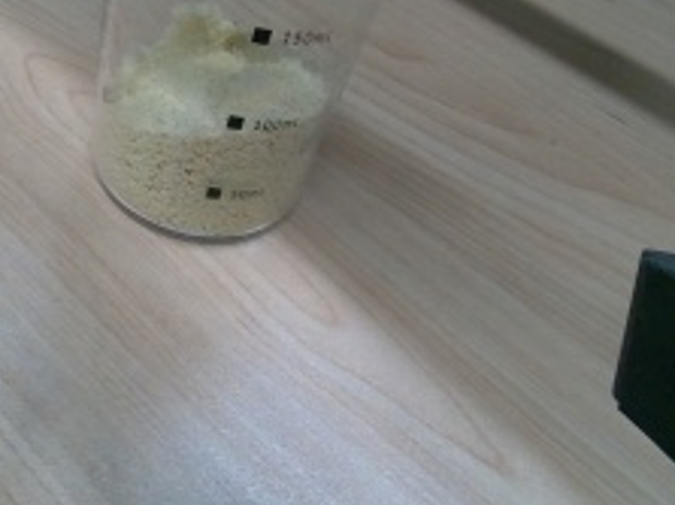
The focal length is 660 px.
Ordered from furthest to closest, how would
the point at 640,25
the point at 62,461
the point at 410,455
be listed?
the point at 640,25 > the point at 410,455 > the point at 62,461

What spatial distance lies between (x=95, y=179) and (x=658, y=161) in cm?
20.9

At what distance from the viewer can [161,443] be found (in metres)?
0.130

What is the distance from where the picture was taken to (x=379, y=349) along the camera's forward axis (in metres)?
0.164

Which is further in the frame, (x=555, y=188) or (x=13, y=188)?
(x=555, y=188)

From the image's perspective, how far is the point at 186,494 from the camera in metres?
0.125

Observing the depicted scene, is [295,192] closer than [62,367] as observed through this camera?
No

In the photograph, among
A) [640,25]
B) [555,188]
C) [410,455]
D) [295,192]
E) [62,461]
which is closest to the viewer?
[62,461]

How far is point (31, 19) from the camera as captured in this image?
0.202 meters

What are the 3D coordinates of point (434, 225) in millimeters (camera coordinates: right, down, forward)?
(28, -8, 200)

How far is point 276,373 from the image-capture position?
0.490ft

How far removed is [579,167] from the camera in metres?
0.246

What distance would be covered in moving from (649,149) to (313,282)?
6.58 inches

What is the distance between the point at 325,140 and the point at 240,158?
68 millimetres

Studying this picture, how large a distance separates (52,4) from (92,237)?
0.106 metres

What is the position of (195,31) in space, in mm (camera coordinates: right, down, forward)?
(-28, -43, 123)

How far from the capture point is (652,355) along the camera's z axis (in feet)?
0.296

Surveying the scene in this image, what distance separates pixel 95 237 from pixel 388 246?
80 mm

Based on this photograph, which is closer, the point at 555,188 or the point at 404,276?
the point at 404,276

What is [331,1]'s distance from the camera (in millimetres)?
123

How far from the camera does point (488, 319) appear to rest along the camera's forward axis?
0.183 metres

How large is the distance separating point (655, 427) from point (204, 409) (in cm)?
8.3

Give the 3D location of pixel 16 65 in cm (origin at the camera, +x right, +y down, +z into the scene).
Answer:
(-9.7, -5.7, 18.6)
